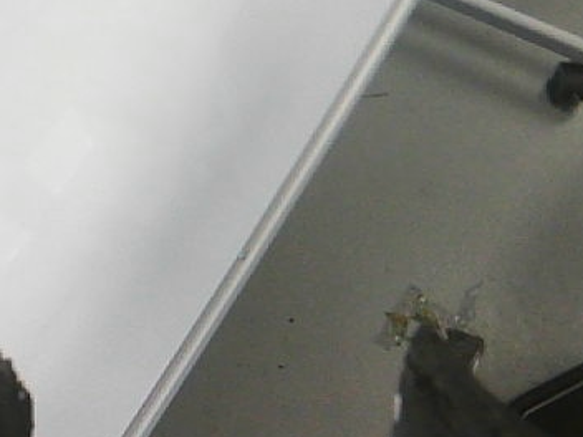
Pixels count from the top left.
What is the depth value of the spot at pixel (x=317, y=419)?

1.093 metres

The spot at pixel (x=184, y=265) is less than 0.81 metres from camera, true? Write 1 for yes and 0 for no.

1

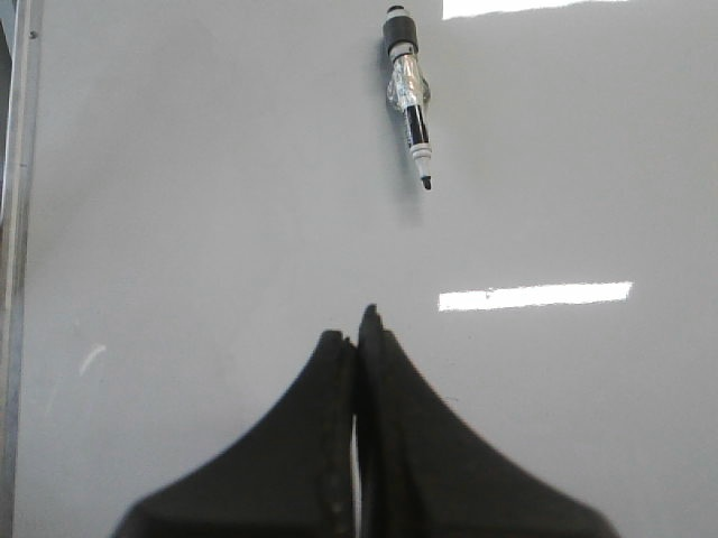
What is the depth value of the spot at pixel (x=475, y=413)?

0.353 metres

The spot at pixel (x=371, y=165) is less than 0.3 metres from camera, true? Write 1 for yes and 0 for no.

0

